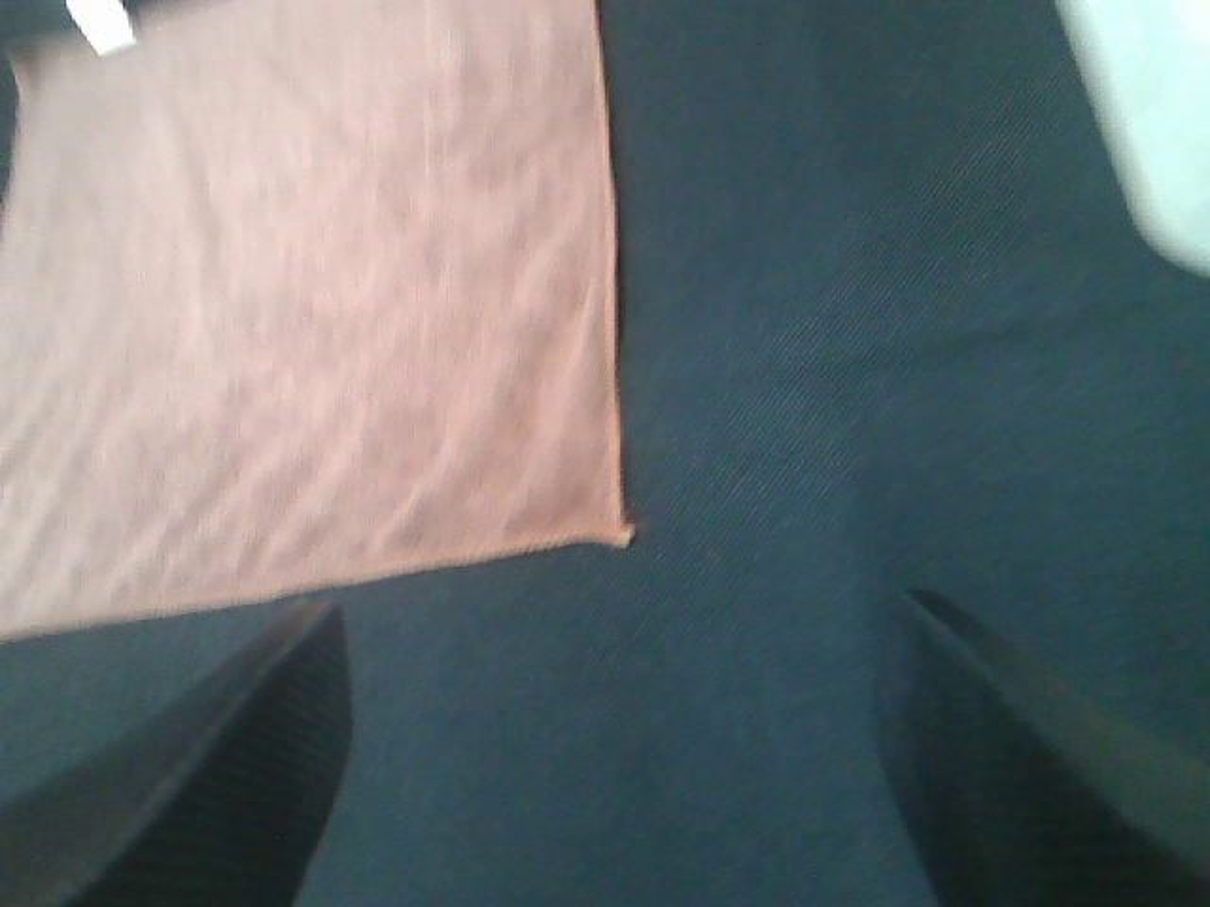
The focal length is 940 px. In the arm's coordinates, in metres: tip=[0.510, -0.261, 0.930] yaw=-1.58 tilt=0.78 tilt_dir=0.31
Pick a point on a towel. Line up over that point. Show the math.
Towel: pixel (305, 305)
Going straight down, the gripper lands at: (771, 736)
Error right in the picture ≈ -0.185 m
Error up in the picture ≈ 0.176 m
Picture right, in the arm's axes = (cos(yaw), sin(yaw)) = (cos(-1.58), sin(-1.58)) = (-0.009, -1.000)
Picture up, in the arm's axes = (-sin(yaw), cos(yaw)) = (1.000, -0.009)
Move = error right × picture right + error up × picture up = -0.185 × (-0.009, -1.000) + 0.176 × (1.000, -0.009) = (0.178, 0.183) m
Target = tip + move = (0.510, -0.261) + (0.178, 0.183) = (0.688, -0.078) m
Length of the move = √(0.178² + 0.183²) = 0.255 m
Lined up to begin with (within 0.02 m)? 0.255 ≥ 0.02, so no
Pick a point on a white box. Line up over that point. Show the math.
White box: pixel (1154, 97)
Going straight down, the gripper lands at: (771, 736)
Error right in the picture ≈ 0.135 m
Error up in the picture ≈ 0.192 m
Picture right, in the arm's axes = (cos(yaw), sin(yaw)) = (cos(-1.58), sin(-1.58)) = (-0.009, -1.000)
Picture up, in the arm's axes = (-sin(yaw), cos(yaw)) = (1.000, -0.009)
Move = error right × picture right + error up × picture up = 0.135 × (-0.009, -1.000) + 0.192 × (1.000, -0.009) = (0.191, -0.137) m
Target = tip + move = (0.510, -0.261) + (0.191, -0.137) = (0.701, -0.398) m
Length of the move = √(0.191² + (-0.137)²) = 0.235 m
Lined up to begin with (within 0.02 m)? 0.235 ≥ 0.02, so no
